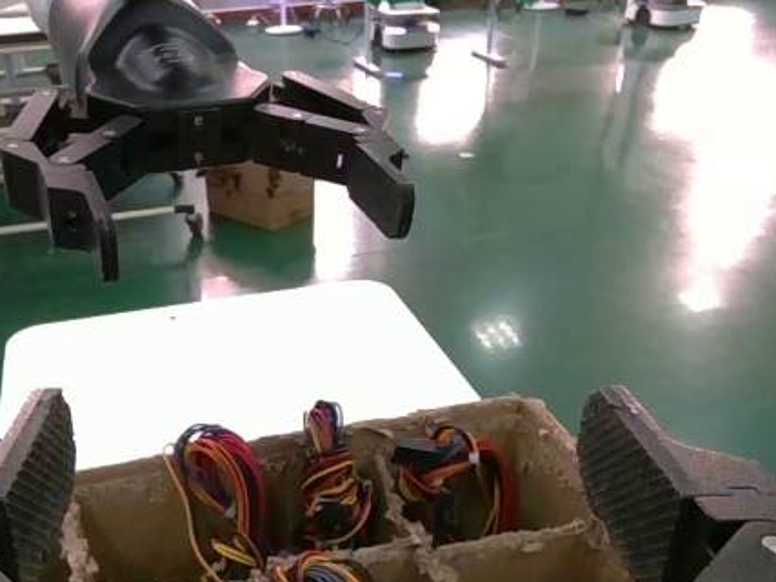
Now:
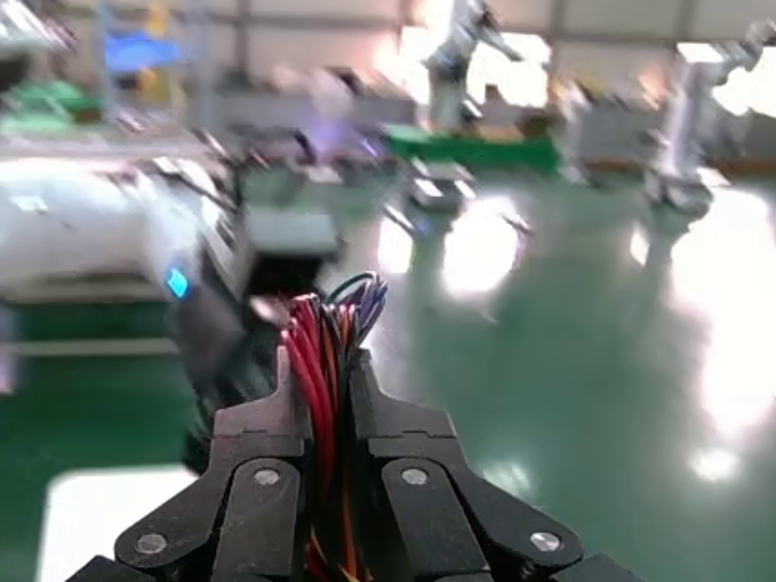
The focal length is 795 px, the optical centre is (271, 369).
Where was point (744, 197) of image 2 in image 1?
[730, 10]
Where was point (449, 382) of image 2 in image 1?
[429, 226]
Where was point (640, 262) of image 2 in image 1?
[621, 88]
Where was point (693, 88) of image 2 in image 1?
out of view
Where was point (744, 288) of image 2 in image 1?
[728, 103]
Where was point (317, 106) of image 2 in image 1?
out of view
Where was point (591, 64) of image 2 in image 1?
out of view
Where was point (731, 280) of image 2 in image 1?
[715, 97]
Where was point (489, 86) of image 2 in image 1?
out of view
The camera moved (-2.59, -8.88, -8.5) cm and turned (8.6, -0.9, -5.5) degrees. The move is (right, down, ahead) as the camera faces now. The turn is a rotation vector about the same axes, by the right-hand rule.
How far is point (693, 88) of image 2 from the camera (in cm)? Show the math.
In image 1: out of view, so can't triangulate
Estimated depth ≈ 587.4 cm
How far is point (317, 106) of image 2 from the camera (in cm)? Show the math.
In image 1: out of view, so can't triangulate
Estimated depth ≈ 674.6 cm
